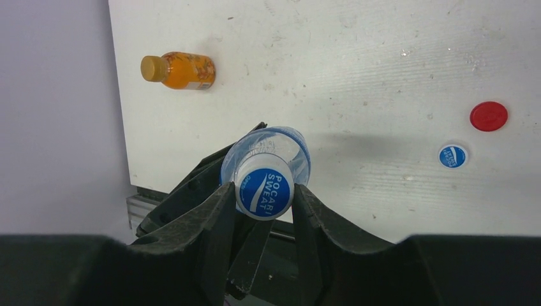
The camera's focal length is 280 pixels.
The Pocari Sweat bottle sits 0.020 meters from the gripper's fingertips.
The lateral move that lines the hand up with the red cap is 0.236 meters to the right.
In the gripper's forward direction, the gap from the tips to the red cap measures 0.134 meters.
